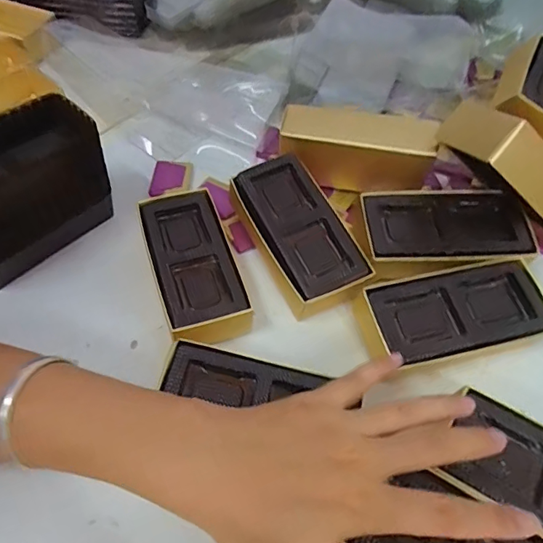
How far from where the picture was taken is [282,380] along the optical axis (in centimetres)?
27.9

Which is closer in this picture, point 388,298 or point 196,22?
point 388,298

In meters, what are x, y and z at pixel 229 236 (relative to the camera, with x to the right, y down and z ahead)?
(-0.033, -0.027, 0.371)

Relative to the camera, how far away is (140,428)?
0.212 metres

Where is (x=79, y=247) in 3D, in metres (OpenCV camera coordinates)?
(-0.152, -0.019, 0.367)

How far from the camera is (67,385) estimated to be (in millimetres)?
222

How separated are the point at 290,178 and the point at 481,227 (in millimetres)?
145

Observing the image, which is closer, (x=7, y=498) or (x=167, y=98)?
(x=7, y=498)

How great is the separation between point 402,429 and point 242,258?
18.0cm

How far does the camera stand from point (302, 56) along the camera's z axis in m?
0.433

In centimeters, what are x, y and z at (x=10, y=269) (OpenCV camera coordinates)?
(-18.6, -0.2, 32.6)

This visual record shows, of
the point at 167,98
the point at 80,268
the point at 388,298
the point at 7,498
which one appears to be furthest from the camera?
the point at 167,98

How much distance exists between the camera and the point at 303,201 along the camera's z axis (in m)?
0.346

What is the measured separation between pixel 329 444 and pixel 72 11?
522 mm

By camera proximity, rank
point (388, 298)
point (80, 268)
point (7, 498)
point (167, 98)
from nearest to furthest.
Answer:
point (7, 498), point (388, 298), point (80, 268), point (167, 98)

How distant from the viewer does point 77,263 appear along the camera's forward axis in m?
0.355

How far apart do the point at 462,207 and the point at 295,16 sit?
1.086ft

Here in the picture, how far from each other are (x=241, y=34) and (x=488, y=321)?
389 mm

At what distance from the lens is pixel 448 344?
30.6 cm

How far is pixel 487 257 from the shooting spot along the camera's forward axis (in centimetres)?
33.8

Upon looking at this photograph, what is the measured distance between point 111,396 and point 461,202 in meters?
0.283

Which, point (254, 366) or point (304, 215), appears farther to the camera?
point (304, 215)

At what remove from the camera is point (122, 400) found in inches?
8.68
